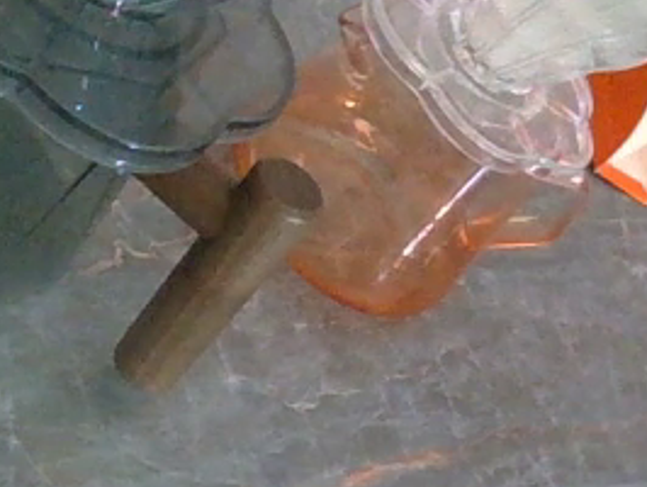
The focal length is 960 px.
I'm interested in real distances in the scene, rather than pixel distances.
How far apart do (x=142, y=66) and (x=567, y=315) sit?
0.960 feet

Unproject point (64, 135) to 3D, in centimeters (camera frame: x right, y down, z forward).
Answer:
(-4.8, -2.0, 19.0)

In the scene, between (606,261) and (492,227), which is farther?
(606,261)

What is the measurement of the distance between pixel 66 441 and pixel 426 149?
138 mm

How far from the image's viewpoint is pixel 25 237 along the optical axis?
0.247 metres

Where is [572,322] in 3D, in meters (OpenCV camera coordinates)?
(0.119, 0.038, 0.446)

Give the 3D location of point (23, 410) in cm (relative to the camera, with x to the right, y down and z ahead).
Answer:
(-7.9, 4.5, 26.2)

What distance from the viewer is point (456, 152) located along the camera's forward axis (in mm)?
298

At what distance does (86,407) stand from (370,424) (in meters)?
0.104

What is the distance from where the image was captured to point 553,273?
17.99 inches

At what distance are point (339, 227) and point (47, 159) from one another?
12.6cm

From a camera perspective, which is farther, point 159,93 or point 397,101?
point 397,101

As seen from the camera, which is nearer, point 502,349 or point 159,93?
point 159,93

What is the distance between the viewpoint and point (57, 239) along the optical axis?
25.6cm

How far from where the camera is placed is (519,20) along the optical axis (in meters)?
0.281

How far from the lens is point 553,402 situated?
1.323ft

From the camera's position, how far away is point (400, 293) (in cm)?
35.2

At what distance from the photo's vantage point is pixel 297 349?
33.1 centimetres

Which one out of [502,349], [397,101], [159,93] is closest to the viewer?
[159,93]

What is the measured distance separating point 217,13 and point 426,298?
16.7 cm

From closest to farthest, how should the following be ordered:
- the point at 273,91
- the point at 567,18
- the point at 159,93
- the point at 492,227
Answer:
the point at 159,93
the point at 273,91
the point at 567,18
the point at 492,227

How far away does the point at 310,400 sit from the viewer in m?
0.323

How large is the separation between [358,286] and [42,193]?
13.5cm
